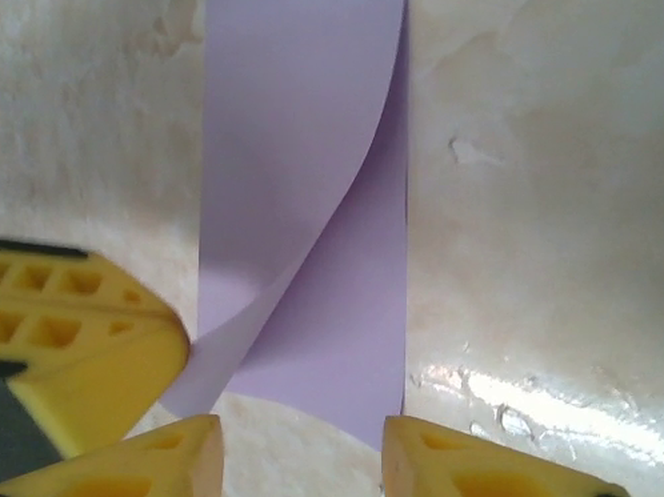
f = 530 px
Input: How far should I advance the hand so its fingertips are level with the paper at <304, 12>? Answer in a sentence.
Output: That'd be 126 millimetres.
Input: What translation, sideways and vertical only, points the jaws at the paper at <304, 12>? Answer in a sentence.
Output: I'd say 1 millimetre to the right and 66 millimetres up.
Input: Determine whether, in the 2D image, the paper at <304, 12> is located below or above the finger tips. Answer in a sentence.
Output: The paper at <304, 12> appears above the finger tips in the 2D image.
